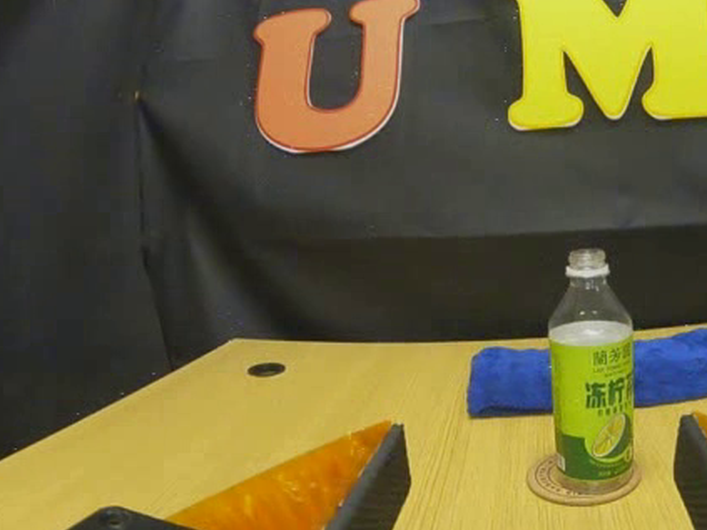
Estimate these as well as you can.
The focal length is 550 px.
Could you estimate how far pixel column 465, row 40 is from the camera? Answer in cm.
Pixel column 465, row 40 sits about 68.8 centimetres away.

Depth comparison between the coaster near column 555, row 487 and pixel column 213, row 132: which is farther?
The more distant is pixel column 213, row 132.

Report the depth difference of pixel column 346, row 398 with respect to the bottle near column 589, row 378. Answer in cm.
Approximately 28.0 centimetres.

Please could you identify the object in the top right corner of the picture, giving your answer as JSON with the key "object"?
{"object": "yellow letter M"}

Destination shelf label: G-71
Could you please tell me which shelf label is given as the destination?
The destination shelf label is G-71.

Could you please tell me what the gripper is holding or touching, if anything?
The gripper does not appear to be holding or touching anything.

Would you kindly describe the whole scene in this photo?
A light wooden table stands in front of a black backdrop decorated with an orange letter U and a yellow letter M. On the table, a clear bottle with a green label sits on a round coaster, with a blue cloth behind it. The orange and black fingers of an open gripper are visible along the bottom of the view.

